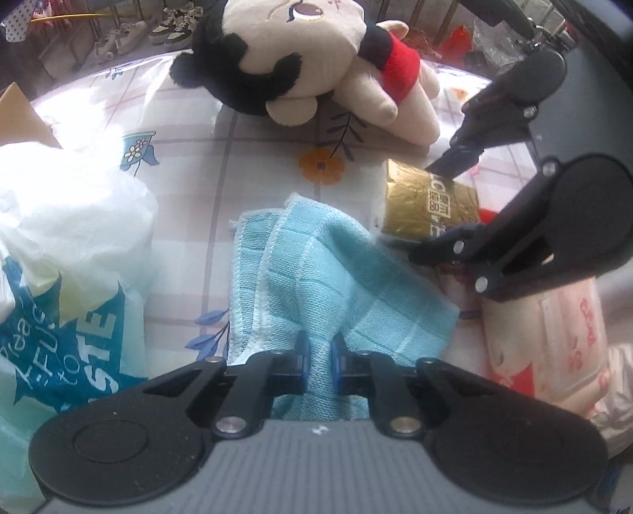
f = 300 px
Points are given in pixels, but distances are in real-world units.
direct distance the point at 321,452–the point at 339,76 = 220 millimeters
camera-to-point at 162,250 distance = 192 millimeters
the point at 321,452 depth estimate = 50 millimeters
closest to lens, the point at 141,262 or the point at 302,454 = the point at 302,454
foreground pick, the point at 189,169 vs the point at 339,76 = the point at 339,76
range to the point at 218,321 = 182 millimeters
line length the point at 189,169 to the point at 302,454 = 223 millimeters
